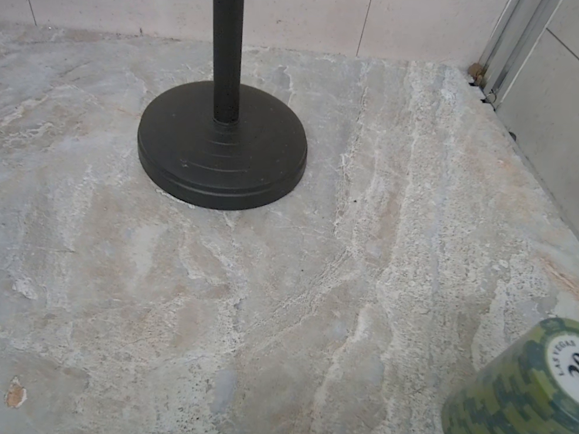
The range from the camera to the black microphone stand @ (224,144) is 25.9 cm.
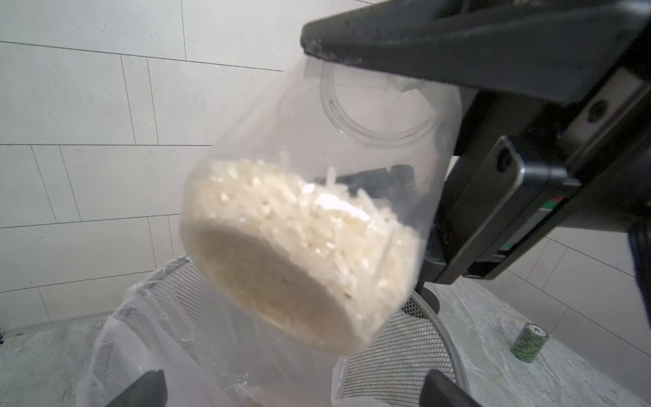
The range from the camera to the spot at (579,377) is 57.2 cm.
